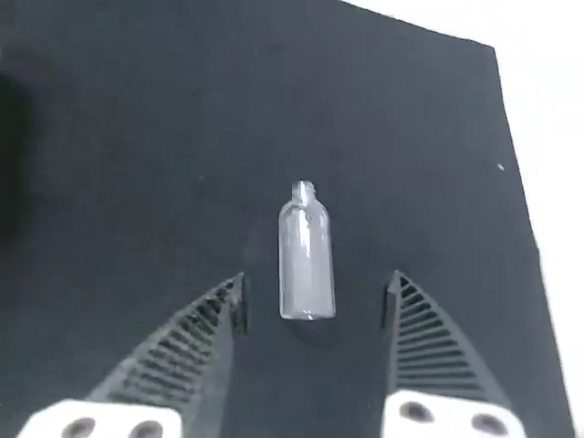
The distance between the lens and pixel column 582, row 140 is 18in.
